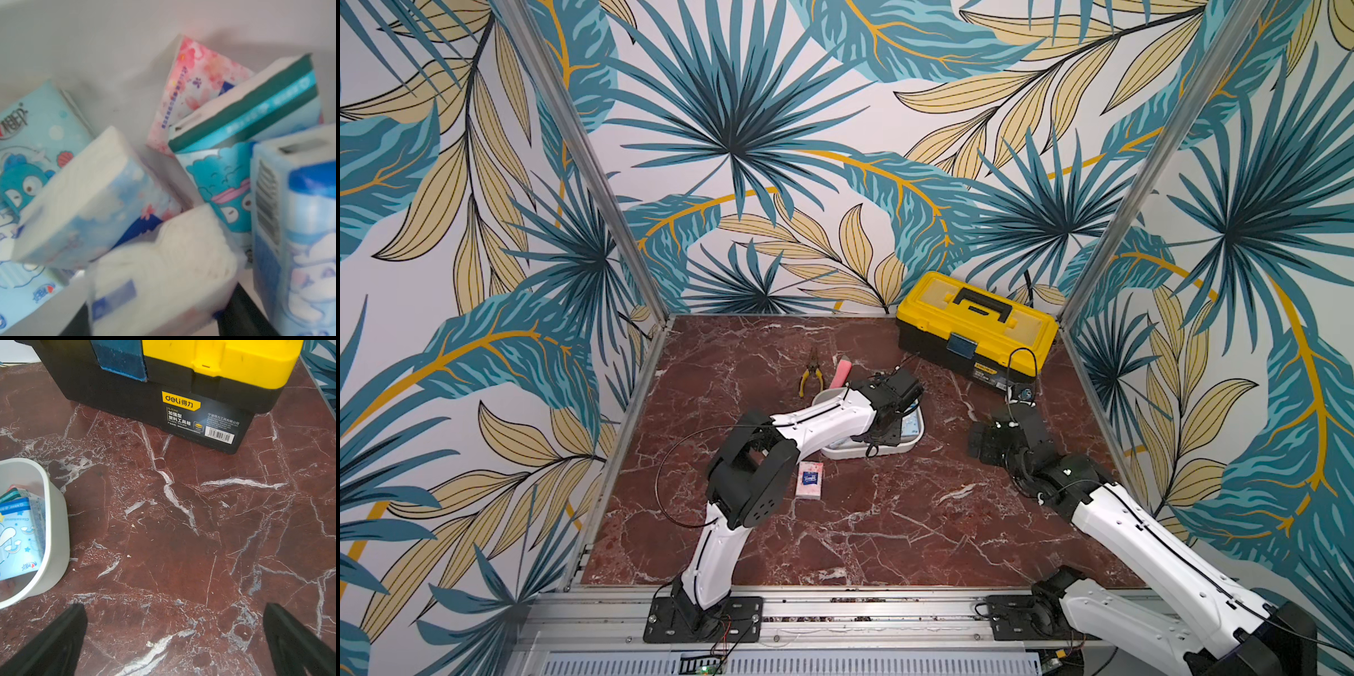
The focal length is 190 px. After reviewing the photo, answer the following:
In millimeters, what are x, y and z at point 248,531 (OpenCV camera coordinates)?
(115, 31, 264)

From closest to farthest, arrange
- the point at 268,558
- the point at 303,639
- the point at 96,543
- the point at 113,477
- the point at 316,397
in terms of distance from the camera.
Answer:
the point at 303,639, the point at 268,558, the point at 96,543, the point at 113,477, the point at 316,397

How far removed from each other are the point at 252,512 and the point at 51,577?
269 millimetres

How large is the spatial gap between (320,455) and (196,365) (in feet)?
0.827

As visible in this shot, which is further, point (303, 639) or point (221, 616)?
point (221, 616)

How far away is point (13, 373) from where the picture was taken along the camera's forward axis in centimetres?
39.7

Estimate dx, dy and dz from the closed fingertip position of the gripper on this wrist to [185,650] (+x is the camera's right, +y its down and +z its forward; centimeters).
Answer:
(1.8, 10.6, 12.7)

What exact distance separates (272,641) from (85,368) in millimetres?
339

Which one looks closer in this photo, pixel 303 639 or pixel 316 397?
pixel 303 639

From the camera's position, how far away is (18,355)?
0.420 m

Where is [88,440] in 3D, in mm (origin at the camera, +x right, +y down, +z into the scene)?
(-137, -109, 331)

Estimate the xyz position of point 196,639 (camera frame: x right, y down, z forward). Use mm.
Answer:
(34, 146, 225)

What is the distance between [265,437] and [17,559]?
1.232 ft

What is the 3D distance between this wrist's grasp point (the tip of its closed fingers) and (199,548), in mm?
169

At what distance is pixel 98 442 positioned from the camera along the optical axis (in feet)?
1.075

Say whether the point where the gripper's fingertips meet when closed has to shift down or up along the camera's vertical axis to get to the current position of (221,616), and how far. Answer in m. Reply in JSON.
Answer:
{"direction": "down", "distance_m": 0.075}

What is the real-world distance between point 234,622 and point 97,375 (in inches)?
14.02

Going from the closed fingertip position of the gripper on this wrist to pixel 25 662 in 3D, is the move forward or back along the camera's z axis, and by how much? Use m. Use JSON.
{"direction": "back", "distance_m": 0.033}

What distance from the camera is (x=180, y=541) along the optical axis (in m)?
0.265

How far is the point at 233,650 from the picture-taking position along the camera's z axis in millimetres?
220

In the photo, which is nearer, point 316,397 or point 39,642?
point 39,642

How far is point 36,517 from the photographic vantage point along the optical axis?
0.212 meters

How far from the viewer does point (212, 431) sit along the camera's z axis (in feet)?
0.884

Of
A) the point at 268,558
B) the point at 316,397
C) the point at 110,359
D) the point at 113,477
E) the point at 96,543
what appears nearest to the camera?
the point at 110,359

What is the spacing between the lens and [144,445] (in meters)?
0.320

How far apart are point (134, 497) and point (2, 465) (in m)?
0.169

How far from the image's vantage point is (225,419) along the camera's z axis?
0.242 m
